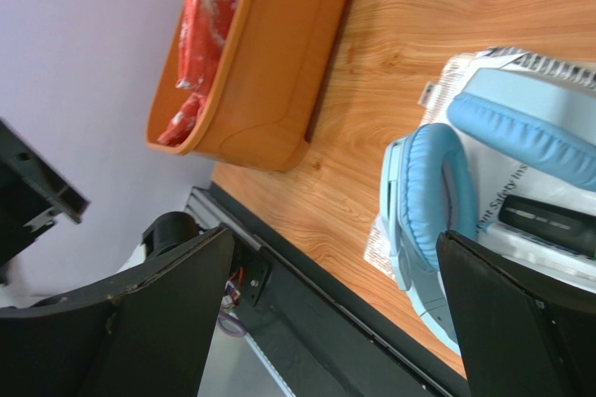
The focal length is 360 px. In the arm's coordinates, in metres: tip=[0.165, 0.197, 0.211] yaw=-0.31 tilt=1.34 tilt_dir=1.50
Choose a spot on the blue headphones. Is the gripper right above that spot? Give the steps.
Blue headphones: pixel (541, 122)
Where the gripper would land: (516, 282)
Offset right in the picture ≈ 0.065 m
Offset up in the picture ≈ 0.073 m
Picture right, in the arm's axes = (cos(yaw), sin(yaw)) = (cos(-0.31), sin(-0.31)) = (0.952, -0.305)
Picture up, in the arm's axes = (-sin(yaw), cos(yaw)) = (0.305, 0.952)
Move = offset right × picture right + offset up × picture up = 0.065 × (0.952, -0.305) + 0.073 × (0.305, 0.952) = (0.084, 0.050) m
New position = tip + move = (0.165, 0.197) + (0.084, 0.050) = (0.249, 0.247) m
Distance to move = √(0.084² + 0.050²) = 0.098 m
Lined up (within 0.02 m)? 0.098 ≥ 0.02, so no
